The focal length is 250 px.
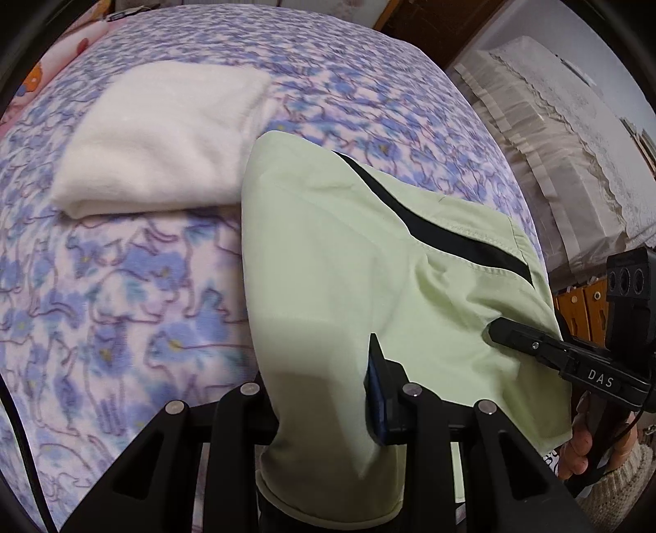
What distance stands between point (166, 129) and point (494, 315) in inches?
14.75

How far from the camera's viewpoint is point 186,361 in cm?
20.3

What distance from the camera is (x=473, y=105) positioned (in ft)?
3.473

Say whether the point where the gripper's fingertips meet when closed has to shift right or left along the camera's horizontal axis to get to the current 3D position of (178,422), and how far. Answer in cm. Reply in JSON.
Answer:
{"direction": "left", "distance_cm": 4.6}

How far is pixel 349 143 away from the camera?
0.352 meters

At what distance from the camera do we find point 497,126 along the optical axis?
936mm

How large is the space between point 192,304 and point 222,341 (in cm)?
4.7

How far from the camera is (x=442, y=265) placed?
0.619 feet

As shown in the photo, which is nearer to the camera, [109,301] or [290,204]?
[290,204]

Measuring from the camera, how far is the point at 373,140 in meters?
0.370

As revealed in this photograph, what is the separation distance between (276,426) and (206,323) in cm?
18.4

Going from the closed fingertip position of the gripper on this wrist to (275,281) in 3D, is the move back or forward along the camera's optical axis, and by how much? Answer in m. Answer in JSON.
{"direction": "back", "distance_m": 0.025}

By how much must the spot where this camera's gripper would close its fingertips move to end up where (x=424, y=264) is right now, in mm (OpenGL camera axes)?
(75, 46, -53)

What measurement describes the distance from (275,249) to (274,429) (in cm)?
7.9

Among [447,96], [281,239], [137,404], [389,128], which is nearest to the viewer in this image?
[281,239]

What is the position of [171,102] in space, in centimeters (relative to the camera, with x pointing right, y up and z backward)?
(-19.5, 22.1, -21.4)

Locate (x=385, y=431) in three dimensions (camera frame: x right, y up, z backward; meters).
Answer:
(0.018, -0.046, -0.065)

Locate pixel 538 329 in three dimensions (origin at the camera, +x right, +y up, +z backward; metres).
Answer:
(0.178, -0.042, -0.153)

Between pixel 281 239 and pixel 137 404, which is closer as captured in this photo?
pixel 281 239

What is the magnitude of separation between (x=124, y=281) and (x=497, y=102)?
168.1cm

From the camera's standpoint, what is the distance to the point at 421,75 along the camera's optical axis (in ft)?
2.068

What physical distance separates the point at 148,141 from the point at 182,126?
0.043 m

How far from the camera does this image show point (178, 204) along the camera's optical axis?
0.226m

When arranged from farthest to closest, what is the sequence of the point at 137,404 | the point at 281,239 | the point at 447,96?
the point at 447,96
the point at 137,404
the point at 281,239

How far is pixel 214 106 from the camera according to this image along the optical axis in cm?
23.1

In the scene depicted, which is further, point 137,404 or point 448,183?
point 448,183

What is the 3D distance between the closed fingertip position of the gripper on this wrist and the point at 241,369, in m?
0.129
